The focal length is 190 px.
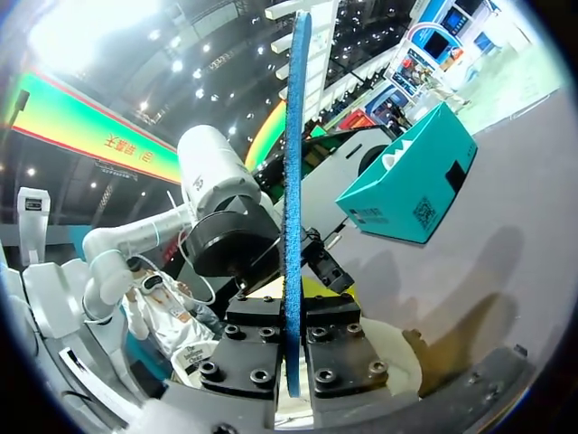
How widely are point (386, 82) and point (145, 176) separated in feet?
31.195

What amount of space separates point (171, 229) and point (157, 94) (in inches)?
218.72

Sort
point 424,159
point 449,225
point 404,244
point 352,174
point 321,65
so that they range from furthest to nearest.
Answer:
point 321,65
point 352,174
point 404,244
point 424,159
point 449,225

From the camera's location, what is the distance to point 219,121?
5711 millimetres

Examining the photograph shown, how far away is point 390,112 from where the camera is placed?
5.745 m

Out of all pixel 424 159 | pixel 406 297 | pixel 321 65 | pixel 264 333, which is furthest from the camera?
pixel 321 65

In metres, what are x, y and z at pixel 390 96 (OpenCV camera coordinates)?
(3.770, -4.326, 5.798)

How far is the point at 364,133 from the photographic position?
265.6cm

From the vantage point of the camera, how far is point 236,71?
466.8cm

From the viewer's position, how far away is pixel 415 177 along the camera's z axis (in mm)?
274

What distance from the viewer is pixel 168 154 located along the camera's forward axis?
4.898m

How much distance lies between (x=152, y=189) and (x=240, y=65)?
16.479 ft

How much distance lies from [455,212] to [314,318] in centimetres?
32.4

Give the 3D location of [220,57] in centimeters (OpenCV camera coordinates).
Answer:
(-209.6, -435.8, 397.2)

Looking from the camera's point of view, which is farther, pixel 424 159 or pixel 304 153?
pixel 304 153

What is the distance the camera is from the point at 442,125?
0.279 m

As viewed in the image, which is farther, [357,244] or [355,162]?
[355,162]

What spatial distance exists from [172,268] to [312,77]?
7577mm

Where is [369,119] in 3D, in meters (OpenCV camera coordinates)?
(2.754, -3.174, 5.983)

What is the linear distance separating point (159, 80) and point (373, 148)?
18.021 ft

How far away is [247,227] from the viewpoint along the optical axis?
0.162 metres

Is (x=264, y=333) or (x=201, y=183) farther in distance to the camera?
(x=201, y=183)

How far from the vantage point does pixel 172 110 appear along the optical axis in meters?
4.332
